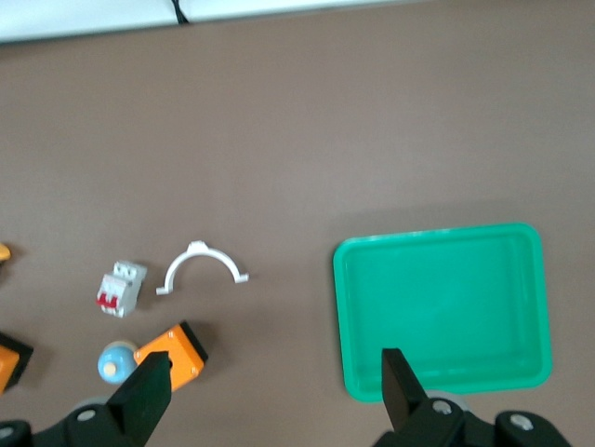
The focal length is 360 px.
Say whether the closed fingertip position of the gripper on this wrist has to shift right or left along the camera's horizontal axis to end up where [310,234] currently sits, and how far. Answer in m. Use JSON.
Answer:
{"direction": "right", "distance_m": 0.029}

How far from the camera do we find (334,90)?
587 millimetres

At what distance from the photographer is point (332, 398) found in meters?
0.597

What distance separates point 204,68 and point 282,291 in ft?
1.277

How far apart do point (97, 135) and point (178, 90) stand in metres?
0.155

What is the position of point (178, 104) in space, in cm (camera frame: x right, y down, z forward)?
(-19.9, -19.8, 59.0)

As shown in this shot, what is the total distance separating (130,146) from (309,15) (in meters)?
0.364

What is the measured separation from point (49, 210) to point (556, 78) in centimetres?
86.5

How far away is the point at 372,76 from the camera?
585mm

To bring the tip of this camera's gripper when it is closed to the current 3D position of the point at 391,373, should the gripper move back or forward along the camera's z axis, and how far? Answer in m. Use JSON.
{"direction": "back", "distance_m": 0.032}

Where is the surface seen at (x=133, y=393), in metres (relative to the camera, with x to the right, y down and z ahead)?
(-0.054, 0.055, 0.116)

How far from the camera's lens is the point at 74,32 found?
0.585 m

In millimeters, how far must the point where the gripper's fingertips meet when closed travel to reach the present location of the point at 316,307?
439

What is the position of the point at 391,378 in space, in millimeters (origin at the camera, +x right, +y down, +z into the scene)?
(34, 57, 132)

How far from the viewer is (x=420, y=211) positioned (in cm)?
58.8

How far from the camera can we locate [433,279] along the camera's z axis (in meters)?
0.589

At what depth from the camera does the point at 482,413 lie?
594 millimetres

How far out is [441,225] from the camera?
58.8 cm

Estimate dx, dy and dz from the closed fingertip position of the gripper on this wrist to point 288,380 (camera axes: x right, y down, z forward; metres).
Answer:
(-0.007, 0.199, 0.434)

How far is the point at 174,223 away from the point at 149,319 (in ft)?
0.546

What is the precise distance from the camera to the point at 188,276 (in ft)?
1.957

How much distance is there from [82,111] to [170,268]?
0.989 ft
